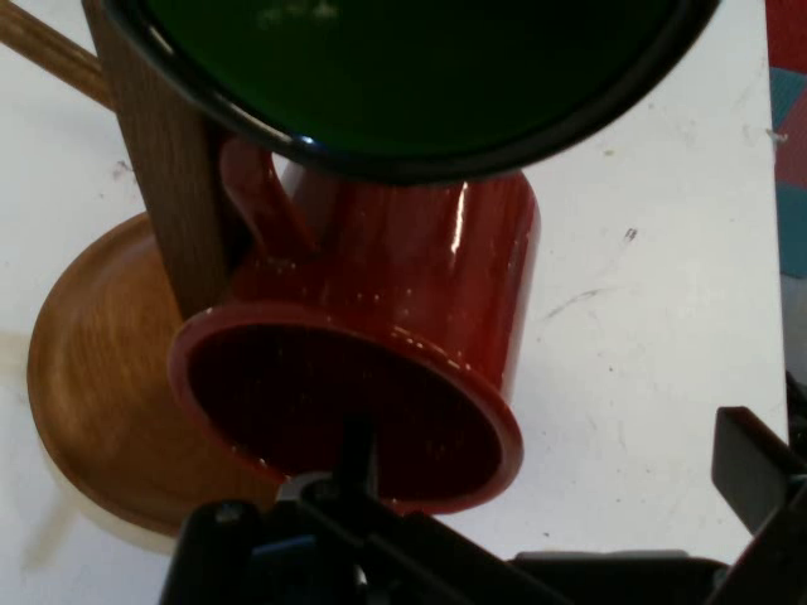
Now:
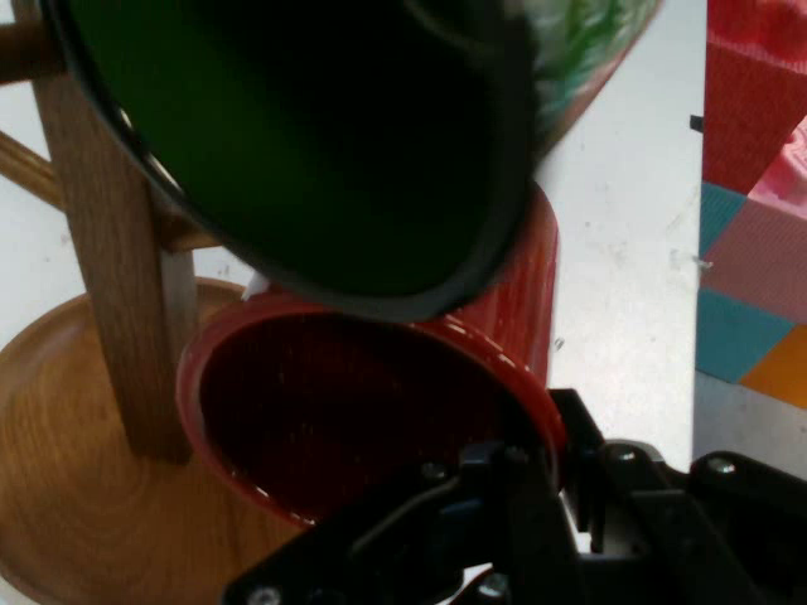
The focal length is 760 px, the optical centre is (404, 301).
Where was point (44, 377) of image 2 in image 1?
[108, 295]
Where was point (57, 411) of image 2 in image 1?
[124, 328]
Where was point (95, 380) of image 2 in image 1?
[157, 295]
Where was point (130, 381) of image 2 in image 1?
[193, 290]
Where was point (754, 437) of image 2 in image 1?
out of view
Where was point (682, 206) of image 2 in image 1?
[753, 78]
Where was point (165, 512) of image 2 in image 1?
hidden
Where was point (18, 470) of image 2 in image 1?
[92, 387]
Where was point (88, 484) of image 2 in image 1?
[162, 397]
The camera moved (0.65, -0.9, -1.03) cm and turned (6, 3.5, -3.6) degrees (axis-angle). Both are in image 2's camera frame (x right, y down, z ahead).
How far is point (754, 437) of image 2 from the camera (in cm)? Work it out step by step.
Same point in image 1: out of view, so can't triangulate
Depth by eye ≈ 109.4 cm
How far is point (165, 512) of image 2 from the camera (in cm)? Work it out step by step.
Same point in image 1: hidden, so can't triangulate
Depth by eye ≈ 29.1 cm
